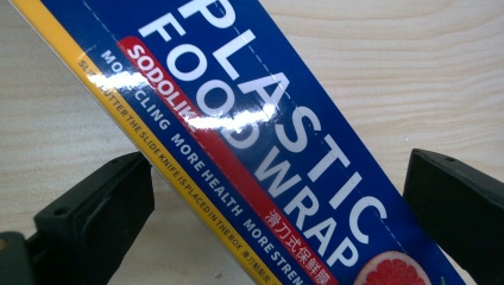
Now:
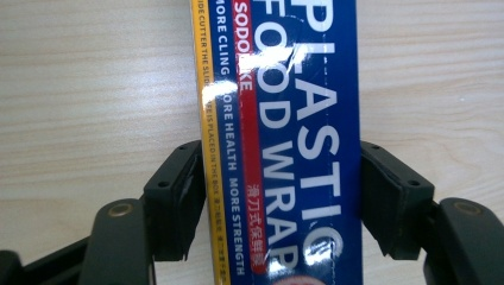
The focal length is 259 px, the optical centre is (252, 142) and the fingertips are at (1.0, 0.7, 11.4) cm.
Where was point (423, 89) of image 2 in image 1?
[370, 130]
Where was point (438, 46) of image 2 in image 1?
[378, 89]
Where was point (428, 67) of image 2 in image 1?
[372, 108]
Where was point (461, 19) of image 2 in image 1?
[396, 65]
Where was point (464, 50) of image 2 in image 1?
[402, 93]
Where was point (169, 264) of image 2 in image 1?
out of view
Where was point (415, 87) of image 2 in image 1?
[362, 127]
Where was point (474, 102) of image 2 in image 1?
[418, 142]
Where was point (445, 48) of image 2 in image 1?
[385, 90]
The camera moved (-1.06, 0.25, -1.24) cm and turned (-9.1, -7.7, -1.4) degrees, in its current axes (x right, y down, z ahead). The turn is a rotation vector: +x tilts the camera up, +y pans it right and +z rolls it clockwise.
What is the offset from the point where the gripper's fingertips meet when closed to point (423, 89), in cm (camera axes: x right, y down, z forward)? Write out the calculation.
Same point in image 1: (370, 130)
Lens distortion: small
Corrected for the turn = (370, 130) rotated by (9.1, 7.7, 1.4) degrees = (419, 89)
Shift in x = 419 - 423 = -4 px, too small to triangulate
Estimated depth ≈ 14.5 cm
Right of the camera = (x - centre x) × depth / focal length = (423 - 252) × 14.5 / 259 = 9.6 cm
Down from the camera = (y - centre y) × depth / focal length = (89 - 142) × 14.5 / 259 = -3.0 cm
Offset = (right, down, depth) - fingertips = (9.6, -3.0, 14.5) - (1.0, 0.7, 11.4) = (8.6, -3.7, 3.1) cm
Between the fingers? no
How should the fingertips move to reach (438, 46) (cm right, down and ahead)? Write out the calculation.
Same point in image 1: (378, 89)
Lens distortion: small
Corrected for the turn = (378, 89) rotated by (9.1, 7.7, 1.4) degrees = (434, 42)
Shift in x = 434 - 438 = -4 px, too small to triangulate
Estimated depth ≈ 14.4 cm
Right of the camera ≈ 10.5 cm
Down from the camera ≈ -5.4 cm
Offset = (right, down, depth) - fingertips = (10.5, -5.4, 14.4) - (1.0, 0.7, 11.4) = (9.5, -6.1, 3.0) cm
Between the fingers? no
